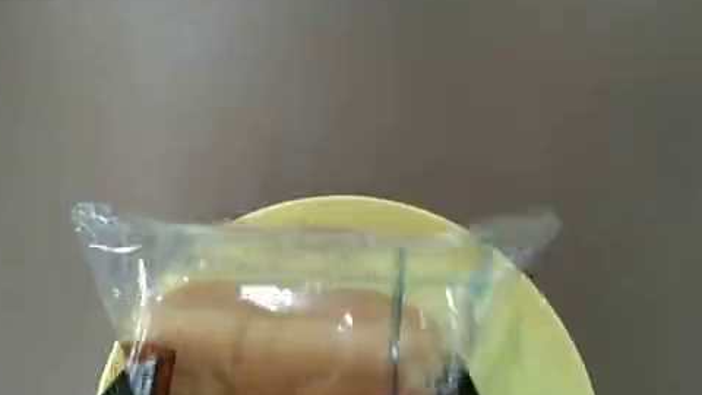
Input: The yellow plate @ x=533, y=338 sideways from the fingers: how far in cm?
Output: right: 8.3 cm
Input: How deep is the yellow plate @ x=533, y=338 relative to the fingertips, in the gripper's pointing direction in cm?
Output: roughly 5.7 cm
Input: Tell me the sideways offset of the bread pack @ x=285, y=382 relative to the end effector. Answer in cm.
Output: left: 0.2 cm
